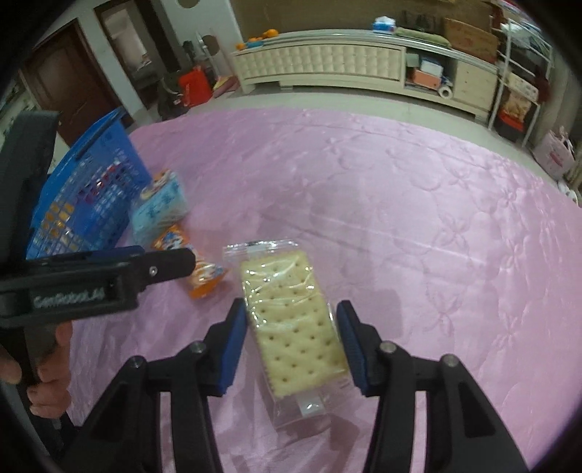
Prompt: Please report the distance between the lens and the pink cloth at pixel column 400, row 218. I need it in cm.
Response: The pink cloth at pixel column 400, row 218 sits about 16 centimetres away.

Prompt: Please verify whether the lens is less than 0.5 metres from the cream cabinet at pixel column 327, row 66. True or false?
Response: false

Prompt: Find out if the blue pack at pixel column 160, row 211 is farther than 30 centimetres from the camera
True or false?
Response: false

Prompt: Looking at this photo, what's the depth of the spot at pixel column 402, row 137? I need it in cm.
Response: Maybe 21 centimetres.

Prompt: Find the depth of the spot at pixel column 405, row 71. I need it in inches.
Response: The spot at pixel column 405, row 71 sits about 33 inches away.

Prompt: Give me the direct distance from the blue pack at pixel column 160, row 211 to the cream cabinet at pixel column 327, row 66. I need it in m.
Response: Straight line: 1.33 metres.

